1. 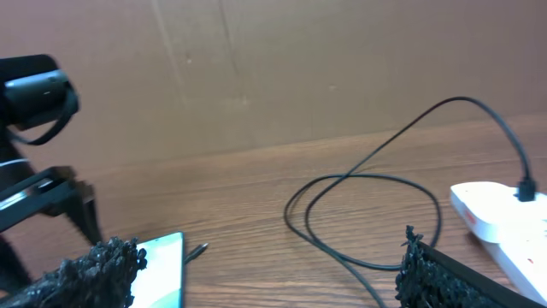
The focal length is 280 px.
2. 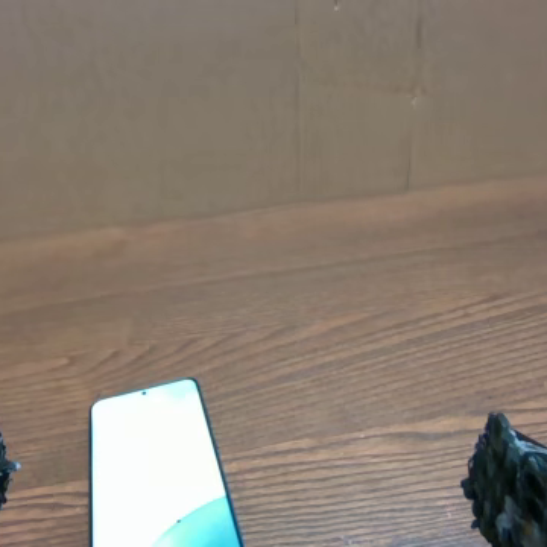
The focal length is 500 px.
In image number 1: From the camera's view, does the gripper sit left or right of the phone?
Right.
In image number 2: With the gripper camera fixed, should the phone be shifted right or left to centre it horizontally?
Right.
